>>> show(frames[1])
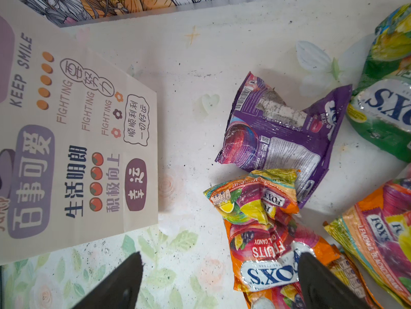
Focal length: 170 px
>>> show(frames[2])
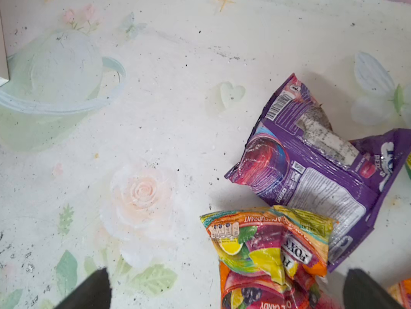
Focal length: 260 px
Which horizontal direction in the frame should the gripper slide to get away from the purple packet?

left

